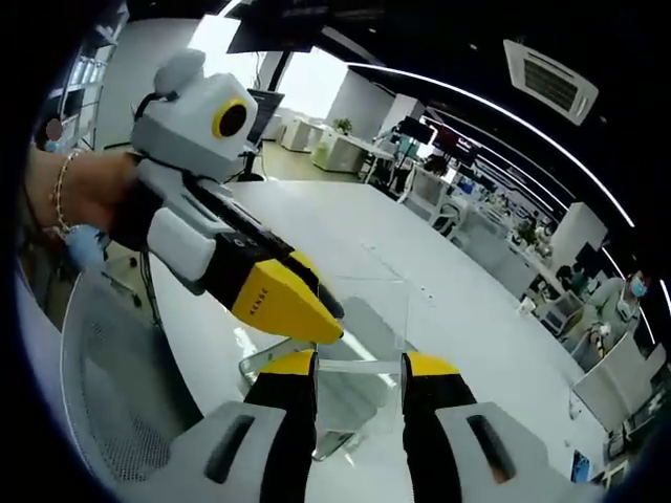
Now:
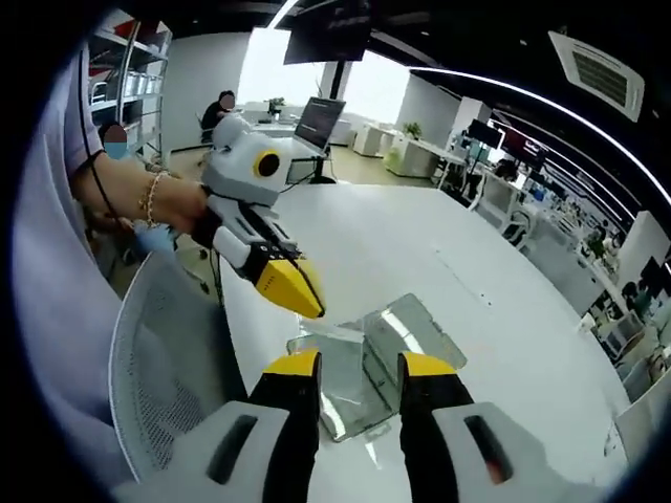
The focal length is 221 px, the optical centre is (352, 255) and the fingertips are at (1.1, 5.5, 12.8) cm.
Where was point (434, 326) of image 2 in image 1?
[385, 327]
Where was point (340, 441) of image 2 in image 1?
[317, 458]
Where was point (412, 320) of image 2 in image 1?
[361, 322]
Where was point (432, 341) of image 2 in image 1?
[386, 342]
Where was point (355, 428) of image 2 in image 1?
[330, 440]
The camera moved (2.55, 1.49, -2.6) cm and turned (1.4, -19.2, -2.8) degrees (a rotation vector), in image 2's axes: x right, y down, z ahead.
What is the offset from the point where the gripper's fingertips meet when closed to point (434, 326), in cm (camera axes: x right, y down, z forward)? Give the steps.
Same point in image 1: (385, 327)
Lens distortion: too large to triangulate
Depth by eye ≈ 34.6 cm
Right of the camera ≈ 14.1 cm
Down from the camera ≈ 12.1 cm
From the fingertips = (right, down, depth) - fingertips = (14.1, 12.1, 34.6) - (1.1, 5.5, 12.8) = (13.0, 6.6, 21.8) cm
Between the fingers? no
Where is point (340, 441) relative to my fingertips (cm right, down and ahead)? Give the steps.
Same point in image 1: (317, 458)
Lens distortion: too large to triangulate
Depth by eye ≈ 19.5 cm
Right of the camera ≈ -1.4 cm
Down from the camera ≈ 22.4 cm
From the fingertips = (right, down, depth) - fingertips = (-1.4, 22.4, 19.5) - (1.1, 5.5, 12.8) = (-2.5, 16.9, 6.7) cm
Between the fingers? no
